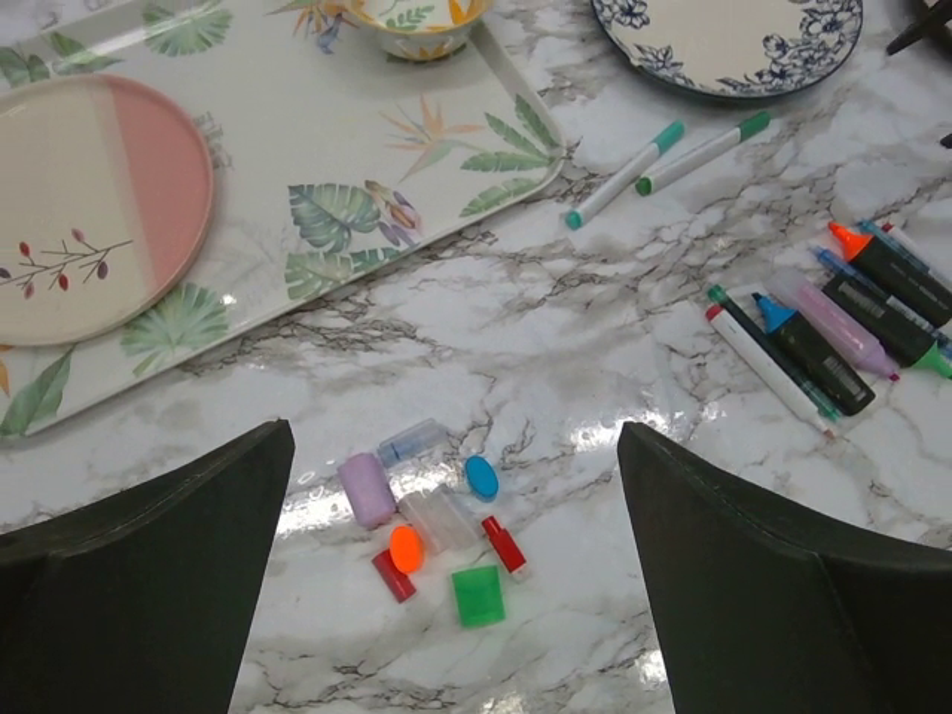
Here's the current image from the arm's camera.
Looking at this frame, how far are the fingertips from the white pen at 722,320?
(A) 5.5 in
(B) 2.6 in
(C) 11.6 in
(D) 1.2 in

(C) 11.6 in

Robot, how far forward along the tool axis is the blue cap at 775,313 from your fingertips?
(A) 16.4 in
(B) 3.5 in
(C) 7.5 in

(C) 7.5 in

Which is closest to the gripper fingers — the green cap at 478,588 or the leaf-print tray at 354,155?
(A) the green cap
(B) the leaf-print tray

(A) the green cap

